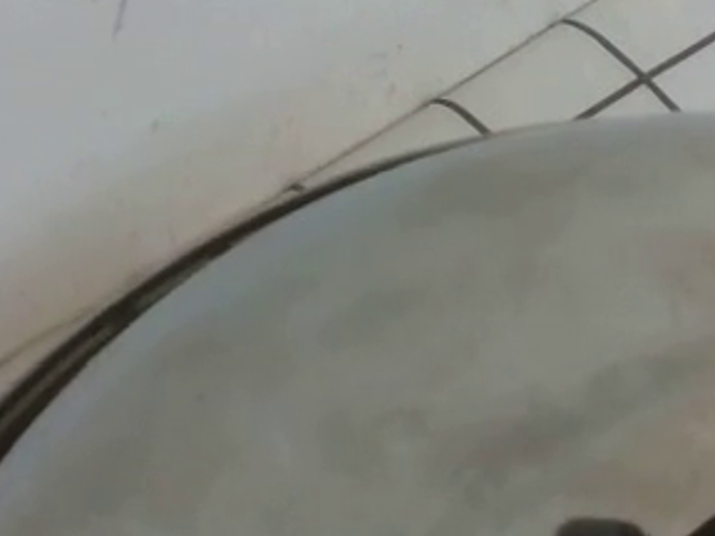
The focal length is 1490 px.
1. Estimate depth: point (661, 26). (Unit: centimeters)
46.5 centimeters
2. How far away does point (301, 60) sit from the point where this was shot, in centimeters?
39.5 centimeters
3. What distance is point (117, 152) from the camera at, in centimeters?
37.0 centimeters
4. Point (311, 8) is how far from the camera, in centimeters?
38.6 centimeters
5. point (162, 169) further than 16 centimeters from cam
Yep
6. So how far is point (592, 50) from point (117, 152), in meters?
0.163 meters
